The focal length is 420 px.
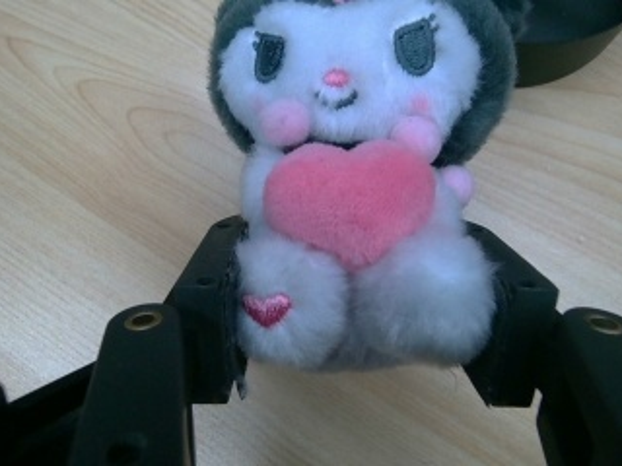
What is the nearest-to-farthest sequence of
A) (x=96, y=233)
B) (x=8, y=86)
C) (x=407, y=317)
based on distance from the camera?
(x=407, y=317) < (x=96, y=233) < (x=8, y=86)

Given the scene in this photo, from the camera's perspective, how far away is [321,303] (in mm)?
70

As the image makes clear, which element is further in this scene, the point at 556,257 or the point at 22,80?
the point at 22,80

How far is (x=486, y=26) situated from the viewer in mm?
74

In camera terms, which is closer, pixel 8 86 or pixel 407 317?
pixel 407 317

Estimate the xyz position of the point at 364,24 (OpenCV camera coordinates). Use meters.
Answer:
(0.009, -0.036, 0.072)

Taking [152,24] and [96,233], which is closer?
[96,233]

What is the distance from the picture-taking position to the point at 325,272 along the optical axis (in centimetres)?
7.0

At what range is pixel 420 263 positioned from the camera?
6.9cm

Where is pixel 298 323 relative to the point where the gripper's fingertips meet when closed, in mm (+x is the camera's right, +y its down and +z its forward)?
(-11, 7, -41)

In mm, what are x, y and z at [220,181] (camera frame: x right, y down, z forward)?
(-39, -22, 181)

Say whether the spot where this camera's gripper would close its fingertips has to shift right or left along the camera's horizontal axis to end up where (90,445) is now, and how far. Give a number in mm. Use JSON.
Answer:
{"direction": "left", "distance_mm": 33}

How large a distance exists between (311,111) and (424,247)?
0.03 metres

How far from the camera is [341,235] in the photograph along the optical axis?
0.224ft

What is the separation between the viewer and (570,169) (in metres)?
0.19

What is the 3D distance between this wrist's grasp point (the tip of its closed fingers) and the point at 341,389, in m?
0.07

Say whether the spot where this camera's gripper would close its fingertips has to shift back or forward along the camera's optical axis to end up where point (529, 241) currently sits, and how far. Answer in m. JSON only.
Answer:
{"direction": "forward", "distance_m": 0.063}

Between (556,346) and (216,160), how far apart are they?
15.0 centimetres

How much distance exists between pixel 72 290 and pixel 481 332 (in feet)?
0.50

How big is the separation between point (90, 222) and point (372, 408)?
0.442 ft

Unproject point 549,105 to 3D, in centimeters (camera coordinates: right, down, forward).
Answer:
(11.1, -5.9, 19.6)

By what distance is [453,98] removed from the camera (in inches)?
2.90

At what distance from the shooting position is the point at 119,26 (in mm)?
206

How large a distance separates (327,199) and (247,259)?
0.067 feet

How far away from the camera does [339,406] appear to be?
15.4 centimetres

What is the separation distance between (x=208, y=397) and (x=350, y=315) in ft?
0.10

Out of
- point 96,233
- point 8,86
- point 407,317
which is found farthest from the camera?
point 8,86
